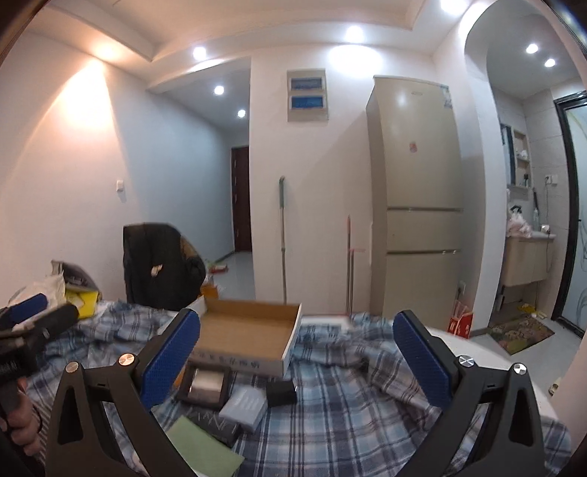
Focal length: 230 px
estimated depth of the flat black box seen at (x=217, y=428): 19 centimeters
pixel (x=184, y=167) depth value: 280 centimeters
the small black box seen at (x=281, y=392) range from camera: 24 centimeters
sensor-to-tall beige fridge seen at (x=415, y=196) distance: 114 centimeters
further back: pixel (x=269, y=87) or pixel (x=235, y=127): pixel (x=235, y=127)
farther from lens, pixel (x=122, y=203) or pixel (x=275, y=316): pixel (x=122, y=203)
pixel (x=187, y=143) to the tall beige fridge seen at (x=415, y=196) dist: 295 centimeters
